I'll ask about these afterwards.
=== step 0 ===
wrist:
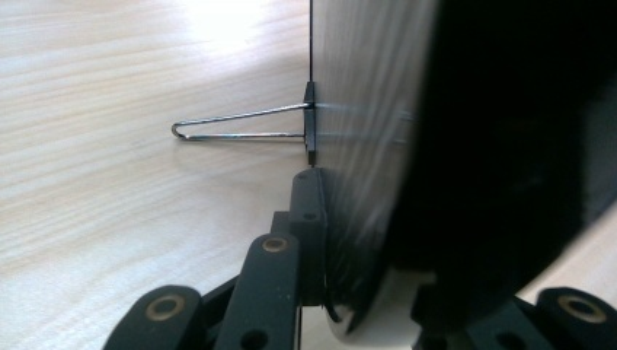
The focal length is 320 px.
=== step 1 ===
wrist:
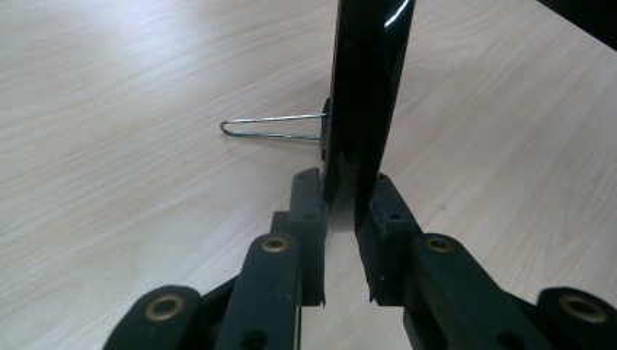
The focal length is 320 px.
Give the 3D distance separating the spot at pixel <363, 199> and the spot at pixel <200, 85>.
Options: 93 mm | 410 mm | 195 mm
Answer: 195 mm
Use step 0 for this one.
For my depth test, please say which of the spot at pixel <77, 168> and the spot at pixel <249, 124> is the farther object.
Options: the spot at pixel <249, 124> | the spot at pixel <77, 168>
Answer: the spot at pixel <249, 124>
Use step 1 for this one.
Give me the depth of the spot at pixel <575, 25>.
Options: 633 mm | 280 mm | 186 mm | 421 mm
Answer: 421 mm
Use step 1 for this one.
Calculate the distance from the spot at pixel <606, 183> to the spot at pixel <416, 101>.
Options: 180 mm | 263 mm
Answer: 180 mm
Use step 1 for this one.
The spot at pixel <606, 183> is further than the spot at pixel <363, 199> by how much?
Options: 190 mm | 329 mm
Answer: 190 mm
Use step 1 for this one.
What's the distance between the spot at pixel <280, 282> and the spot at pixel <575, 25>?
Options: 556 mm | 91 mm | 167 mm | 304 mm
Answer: 556 mm
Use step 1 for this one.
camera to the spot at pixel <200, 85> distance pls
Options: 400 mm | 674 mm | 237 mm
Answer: 237 mm
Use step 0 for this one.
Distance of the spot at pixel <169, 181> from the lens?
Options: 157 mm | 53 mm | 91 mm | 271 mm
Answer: 157 mm
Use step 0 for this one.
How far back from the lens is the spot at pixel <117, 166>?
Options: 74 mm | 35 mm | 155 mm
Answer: 155 mm
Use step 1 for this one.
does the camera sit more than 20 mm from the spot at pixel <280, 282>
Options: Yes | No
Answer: Yes
